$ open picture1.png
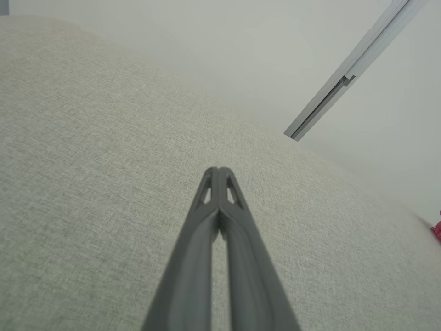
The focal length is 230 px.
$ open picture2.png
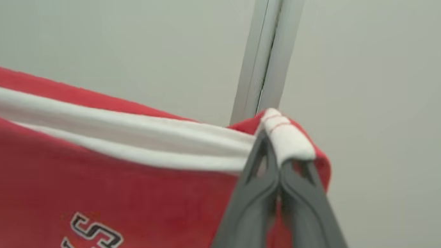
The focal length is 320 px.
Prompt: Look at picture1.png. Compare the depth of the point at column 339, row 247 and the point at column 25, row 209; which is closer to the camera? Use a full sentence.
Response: Of the point at column 25, row 209 and the point at column 339, row 247, the one nearer the lens is the point at column 25, row 209.

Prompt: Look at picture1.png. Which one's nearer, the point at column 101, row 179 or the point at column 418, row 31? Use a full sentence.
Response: Between the point at column 101, row 179 and the point at column 418, row 31, the one more in the foreground is the point at column 101, row 179.

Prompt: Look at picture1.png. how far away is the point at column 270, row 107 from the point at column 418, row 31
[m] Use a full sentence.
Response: Taking depth into account, the point at column 418, row 31 and the point at column 270, row 107 are 0.422 meters apart.

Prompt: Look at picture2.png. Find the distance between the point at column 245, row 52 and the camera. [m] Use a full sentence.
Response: The z-distance from the camera to the point at column 245, row 52 is 0.491 meters.

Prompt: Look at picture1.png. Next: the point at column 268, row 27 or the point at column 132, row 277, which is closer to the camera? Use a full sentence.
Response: Of the point at column 268, row 27 and the point at column 132, row 277, the one in front from the camera's view is the point at column 132, row 277.

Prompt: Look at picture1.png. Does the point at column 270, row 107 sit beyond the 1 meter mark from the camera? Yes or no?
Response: no

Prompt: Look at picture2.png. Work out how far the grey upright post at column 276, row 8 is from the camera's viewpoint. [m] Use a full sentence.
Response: The depth of the grey upright post at column 276, row 8 is 0.470 meters.

